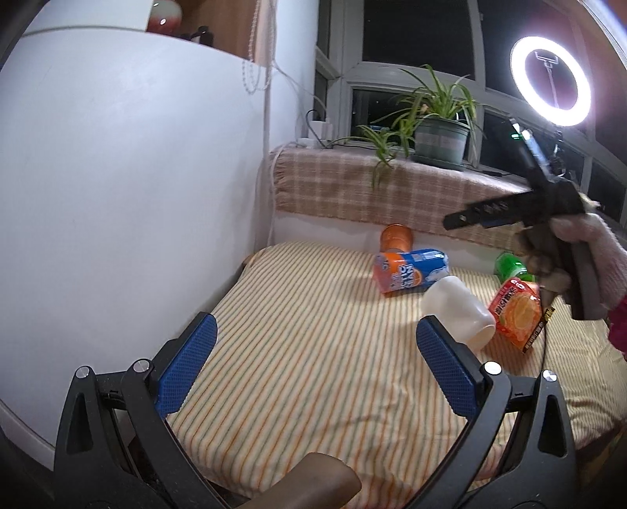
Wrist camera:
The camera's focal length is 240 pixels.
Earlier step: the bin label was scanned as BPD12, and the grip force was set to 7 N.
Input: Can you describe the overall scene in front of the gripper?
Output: A cloth-covered surface holds a few items lying on it, including a bottle, a white cup-like object and a snack packet. Behind it, a potted plant sits on a ledge by dark windows, with a lit ring light nearby. A gloved hand at the right holds a dark handheld device.
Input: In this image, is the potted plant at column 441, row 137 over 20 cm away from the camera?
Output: yes
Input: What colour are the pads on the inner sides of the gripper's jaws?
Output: Blue
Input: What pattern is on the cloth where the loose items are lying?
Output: Stripes
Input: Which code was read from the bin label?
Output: BPD12
